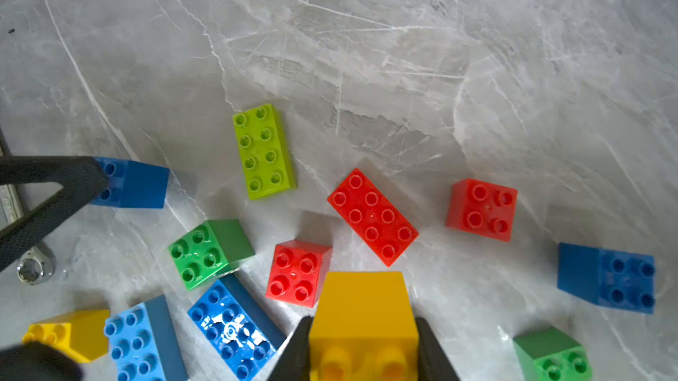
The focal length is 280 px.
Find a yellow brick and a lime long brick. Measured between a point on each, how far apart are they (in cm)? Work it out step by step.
Yellow brick: pixel (363, 339), depth ≈ 8.0 cm
Lime long brick: pixel (265, 157), depth ≈ 20.3 cm
Difference in the image plane ≈ 9.1 cm
Depth difference = 20.3 - 8.0 = 12.3 cm
Distance = sqrt(difference in the image plane^2 + depth difference^2) = sqrt(9.1^2 + 12.3^2) = 15.3 cm
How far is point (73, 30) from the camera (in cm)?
25.2
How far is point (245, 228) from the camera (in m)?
0.222
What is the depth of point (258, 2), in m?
0.244
